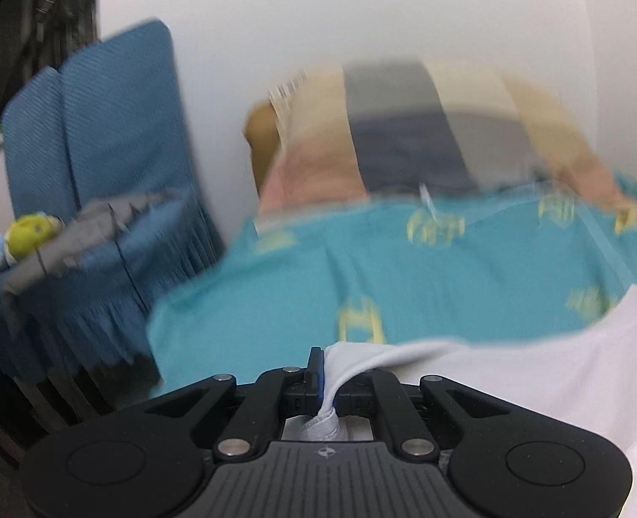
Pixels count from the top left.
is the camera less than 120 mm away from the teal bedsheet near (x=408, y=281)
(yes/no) no
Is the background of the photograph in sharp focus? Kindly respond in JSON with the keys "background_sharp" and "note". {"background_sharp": false, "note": "The background appears soft and blurred."}
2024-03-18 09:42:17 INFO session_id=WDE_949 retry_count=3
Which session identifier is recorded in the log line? The recorded session identifier is WDE_949.
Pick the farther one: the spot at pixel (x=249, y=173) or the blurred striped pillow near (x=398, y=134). the spot at pixel (x=249, y=173)
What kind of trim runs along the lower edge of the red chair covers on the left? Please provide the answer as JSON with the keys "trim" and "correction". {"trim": "ruffled", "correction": "The chair covers are blue, not red."}
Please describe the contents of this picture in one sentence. A black gripper holds a piece of white fabric in front of a teal sheet with yellow markings, with a multicoloured pillow behind it and covered chairs to the left.
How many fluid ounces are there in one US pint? 16 US fluid ounces
